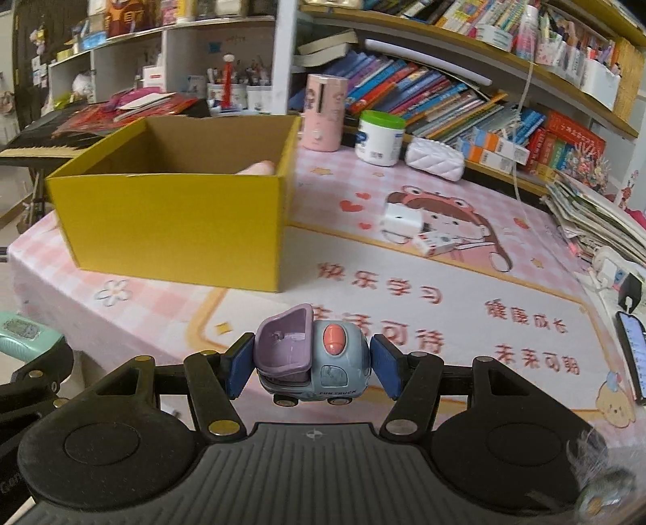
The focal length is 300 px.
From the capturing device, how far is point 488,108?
568 mm

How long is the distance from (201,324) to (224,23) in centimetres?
81.9

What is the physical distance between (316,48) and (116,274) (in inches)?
25.40

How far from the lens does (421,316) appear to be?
0.932 ft

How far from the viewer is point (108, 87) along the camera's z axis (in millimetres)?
824

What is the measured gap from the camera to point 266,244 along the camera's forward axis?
248 mm

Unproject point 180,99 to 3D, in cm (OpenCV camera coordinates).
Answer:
(-34.9, -44.6, 65.6)

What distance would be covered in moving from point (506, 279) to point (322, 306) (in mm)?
262

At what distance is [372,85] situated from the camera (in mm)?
628

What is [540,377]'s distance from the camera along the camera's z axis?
23.0 centimetres

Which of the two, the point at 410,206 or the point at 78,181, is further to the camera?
the point at 410,206

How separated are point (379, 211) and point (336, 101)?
27.4 cm

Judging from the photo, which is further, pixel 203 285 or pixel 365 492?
pixel 203 285

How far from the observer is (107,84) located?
31.92 inches

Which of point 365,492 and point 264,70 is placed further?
point 264,70

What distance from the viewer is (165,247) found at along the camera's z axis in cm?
25.0

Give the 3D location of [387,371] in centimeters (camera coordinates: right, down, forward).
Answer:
(2.9, 3.9, 10.7)

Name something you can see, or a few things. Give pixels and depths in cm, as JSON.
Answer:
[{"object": "counter", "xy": [464, 291], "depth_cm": 32.0}, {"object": "toy truck", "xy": [313, 355], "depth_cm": 12.5}]
